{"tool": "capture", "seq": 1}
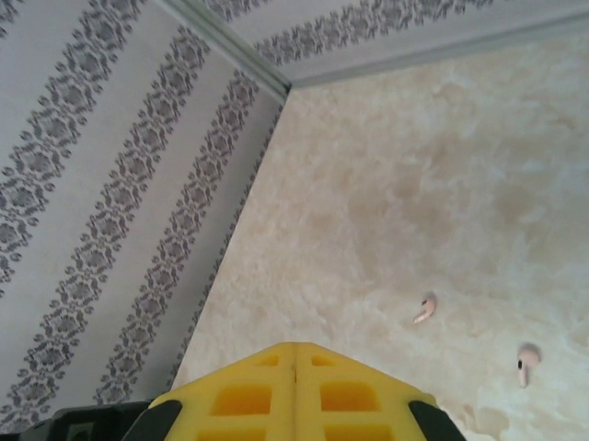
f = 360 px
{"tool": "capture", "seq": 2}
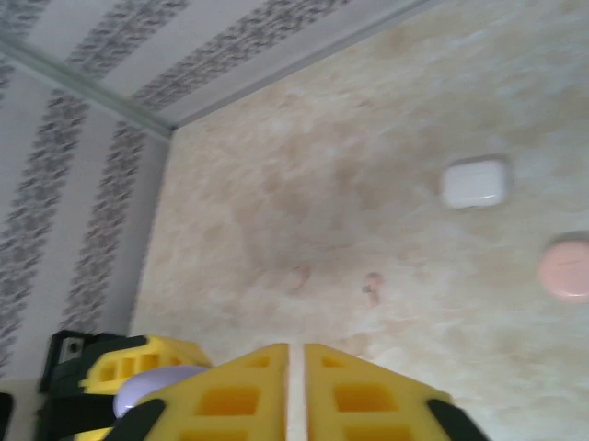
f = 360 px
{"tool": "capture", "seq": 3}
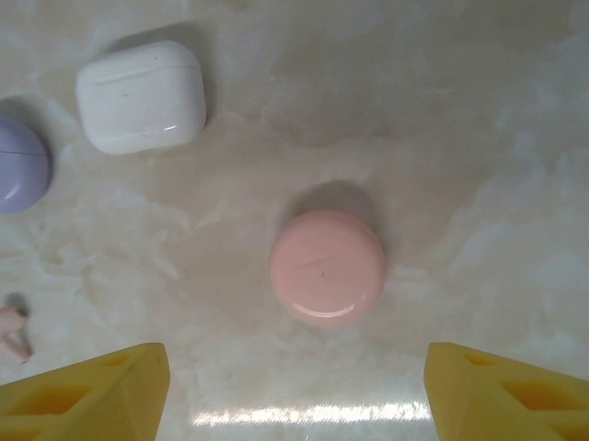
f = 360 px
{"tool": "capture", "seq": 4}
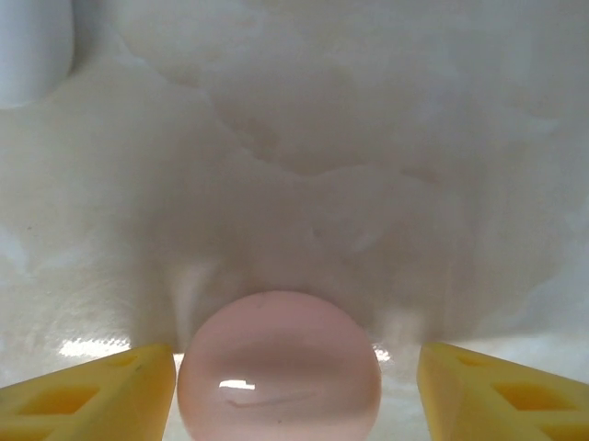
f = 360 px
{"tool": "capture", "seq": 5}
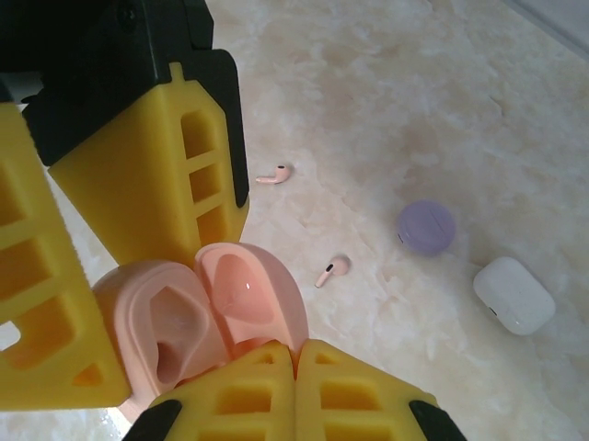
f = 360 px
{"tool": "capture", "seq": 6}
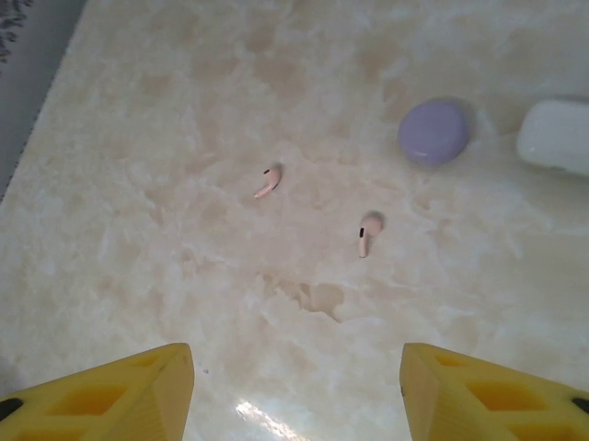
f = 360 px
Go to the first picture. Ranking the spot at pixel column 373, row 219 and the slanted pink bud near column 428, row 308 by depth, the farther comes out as the spot at pixel column 373, row 219.
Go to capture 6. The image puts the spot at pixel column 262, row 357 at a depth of 30.5 centimeters.
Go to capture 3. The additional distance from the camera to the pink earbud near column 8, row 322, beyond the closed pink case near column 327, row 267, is 5.2 centimeters.
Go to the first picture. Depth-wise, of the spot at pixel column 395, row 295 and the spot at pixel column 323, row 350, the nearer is the spot at pixel column 323, row 350.
